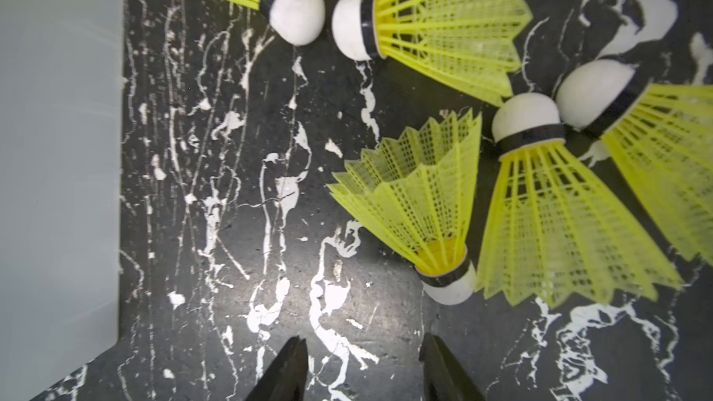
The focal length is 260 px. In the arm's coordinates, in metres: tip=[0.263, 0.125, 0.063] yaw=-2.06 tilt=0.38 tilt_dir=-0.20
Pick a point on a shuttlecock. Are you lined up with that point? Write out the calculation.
Shuttlecock: at (675, 133)
Where the gripper would land: (378, 284)
Offset right in the picture ≈ 0.113 m
Offset up in the picture ≈ 0.074 m
Picture right, in the arm's axes = (cos(yaw), sin(yaw)) = (cos(-2.06), sin(-2.06)) = (-0.470, -0.883)
Picture up, in the arm's axes = (-sin(yaw), cos(yaw)) = (0.883, -0.470)
Move = offset right · picture right + offset up · picture up = 0.113 · (-0.470, -0.883) + 0.074 · (0.883, -0.470) = (0.012, -0.135) m
New position = tip + move = (0.263, 0.125) + (0.012, -0.135) = (0.275, -0.010) m
Length of the move = √(0.012² + (-0.135)²) = 0.136 m
Lined up (within 0.02 m)? 0.136 ≥ 0.02, so no
